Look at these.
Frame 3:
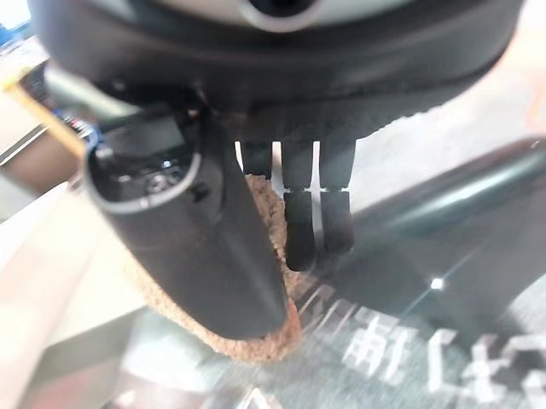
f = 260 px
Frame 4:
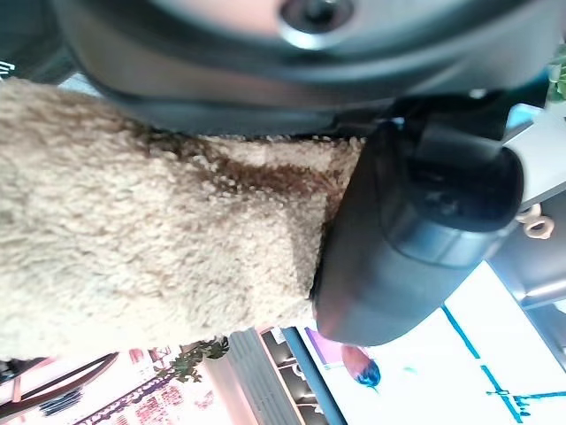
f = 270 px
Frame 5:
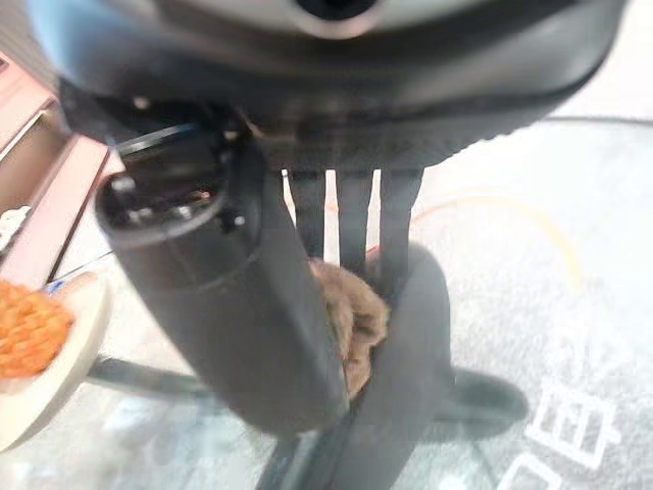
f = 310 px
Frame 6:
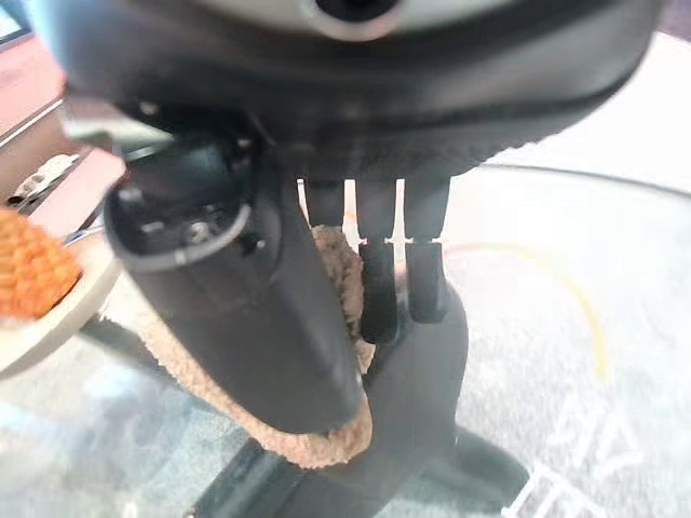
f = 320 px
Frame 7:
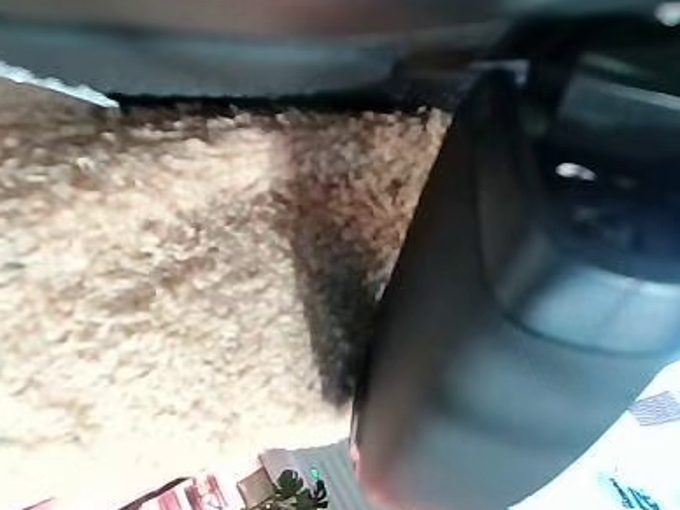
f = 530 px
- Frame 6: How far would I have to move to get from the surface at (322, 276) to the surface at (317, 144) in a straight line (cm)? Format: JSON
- {"estimate_cm": 3.3}
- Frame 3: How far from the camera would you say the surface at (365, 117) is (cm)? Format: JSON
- {"estimate_cm": 6.3}
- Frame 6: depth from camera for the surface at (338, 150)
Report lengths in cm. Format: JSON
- {"estimate_cm": 6.3}
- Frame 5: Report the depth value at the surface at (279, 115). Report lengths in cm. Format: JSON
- {"estimate_cm": 5.5}
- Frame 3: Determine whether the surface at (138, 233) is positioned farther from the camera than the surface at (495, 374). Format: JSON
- {"estimate": false}
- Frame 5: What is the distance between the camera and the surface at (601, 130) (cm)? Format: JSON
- {"estimate_cm": 19.4}
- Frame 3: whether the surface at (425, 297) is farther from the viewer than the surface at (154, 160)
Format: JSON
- {"estimate": true}
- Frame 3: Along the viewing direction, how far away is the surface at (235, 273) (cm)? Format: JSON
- {"estimate_cm": 8.0}
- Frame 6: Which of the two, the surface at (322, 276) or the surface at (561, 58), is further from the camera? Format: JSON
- {"estimate": "surface at (322, 276)"}
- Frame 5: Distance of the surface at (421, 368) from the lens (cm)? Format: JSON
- {"estimate_cm": 15.5}
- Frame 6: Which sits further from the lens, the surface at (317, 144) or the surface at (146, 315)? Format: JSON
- {"estimate": "surface at (146, 315)"}
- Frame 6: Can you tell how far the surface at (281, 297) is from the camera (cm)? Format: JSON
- {"estimate_cm": 6.9}
